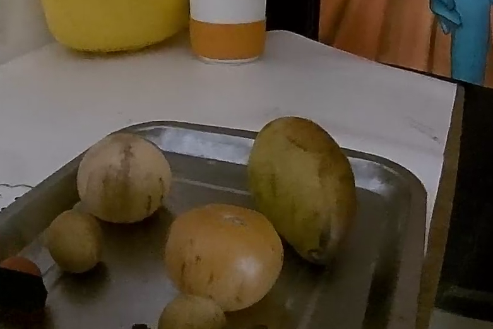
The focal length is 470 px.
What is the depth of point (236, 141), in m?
0.301
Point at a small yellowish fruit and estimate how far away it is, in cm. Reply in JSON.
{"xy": [74, 240], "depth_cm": 20.8}
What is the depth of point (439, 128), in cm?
35.0
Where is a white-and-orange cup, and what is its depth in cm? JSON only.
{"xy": [227, 16], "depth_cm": 43.2}
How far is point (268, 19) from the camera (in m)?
0.786
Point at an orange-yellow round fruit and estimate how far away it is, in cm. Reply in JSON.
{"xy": [222, 256], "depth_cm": 17.2}
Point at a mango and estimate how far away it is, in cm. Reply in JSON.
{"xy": [302, 185], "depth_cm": 20.4}
